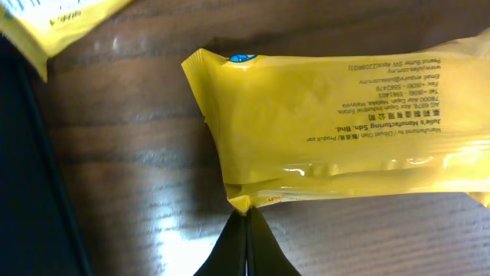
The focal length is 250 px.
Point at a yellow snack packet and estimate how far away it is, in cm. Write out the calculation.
Location: (346, 126)
Edges: (336, 58), (340, 197)
Apparent size = sqrt((340 - 336)^2 + (197 - 58)^2) = 139 px
Real size: about 5.3 cm
Depth = focal length * real size / apparent size = 250 * 5.3 / 139 = 9.5 cm
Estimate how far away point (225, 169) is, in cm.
9.5
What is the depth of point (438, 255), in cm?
11.0
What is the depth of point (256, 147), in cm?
9.3
